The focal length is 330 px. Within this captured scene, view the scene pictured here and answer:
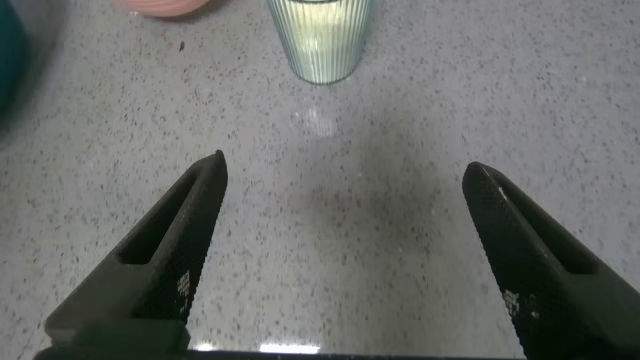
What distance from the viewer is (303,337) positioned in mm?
253

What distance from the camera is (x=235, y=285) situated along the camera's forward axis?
0.265 meters

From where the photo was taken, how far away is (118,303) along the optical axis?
0.214 feet

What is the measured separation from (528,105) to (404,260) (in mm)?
180

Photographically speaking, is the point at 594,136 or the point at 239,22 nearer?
the point at 594,136

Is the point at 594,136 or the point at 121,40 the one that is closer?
the point at 594,136

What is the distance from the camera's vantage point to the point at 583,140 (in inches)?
10.97

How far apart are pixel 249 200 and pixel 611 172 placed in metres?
0.308

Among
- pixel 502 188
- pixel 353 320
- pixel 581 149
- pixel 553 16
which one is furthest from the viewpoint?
pixel 553 16

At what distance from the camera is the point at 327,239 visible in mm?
270

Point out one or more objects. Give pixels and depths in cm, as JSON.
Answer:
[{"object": "cup", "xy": [320, 38], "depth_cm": 23.5}]

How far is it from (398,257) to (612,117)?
0.747 ft

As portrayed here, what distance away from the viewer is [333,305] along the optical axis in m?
0.257

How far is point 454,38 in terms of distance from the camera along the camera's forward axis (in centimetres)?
31.0

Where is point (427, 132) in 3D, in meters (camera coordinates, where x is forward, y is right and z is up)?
(0.288, 0.098, 0.045)

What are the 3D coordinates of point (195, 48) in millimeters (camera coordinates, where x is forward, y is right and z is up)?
(323, -122, 135)

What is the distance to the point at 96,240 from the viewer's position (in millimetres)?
281

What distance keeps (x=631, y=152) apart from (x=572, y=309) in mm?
301
